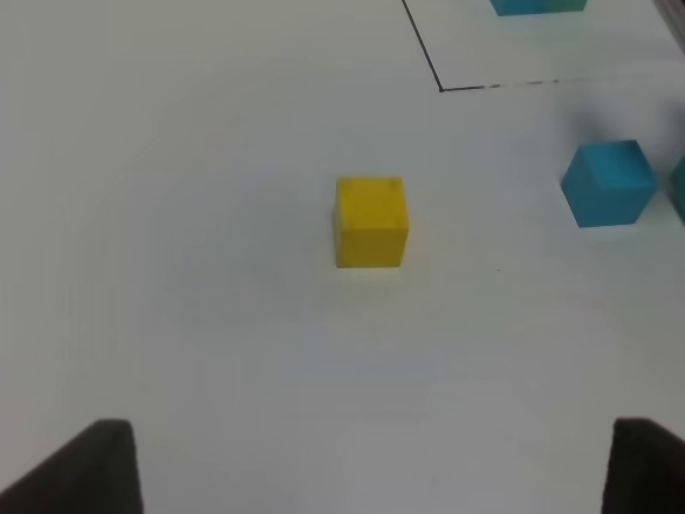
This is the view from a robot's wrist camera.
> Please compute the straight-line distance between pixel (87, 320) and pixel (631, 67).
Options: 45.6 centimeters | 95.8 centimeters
45.6 centimeters
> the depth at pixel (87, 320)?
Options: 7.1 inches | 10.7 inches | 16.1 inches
16.1 inches
